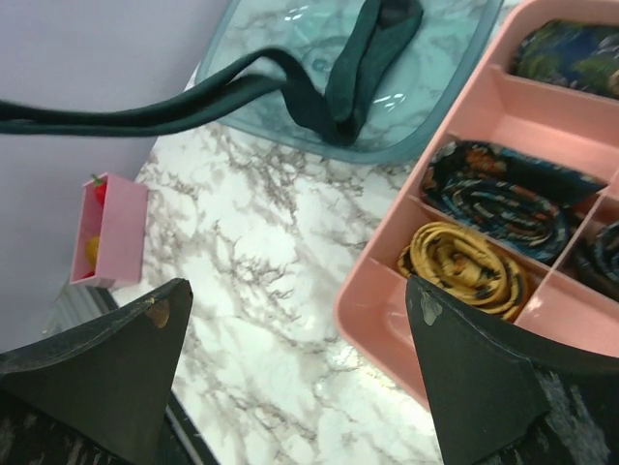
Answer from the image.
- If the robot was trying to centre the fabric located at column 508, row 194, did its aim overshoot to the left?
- yes
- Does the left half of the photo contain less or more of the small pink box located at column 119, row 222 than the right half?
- more
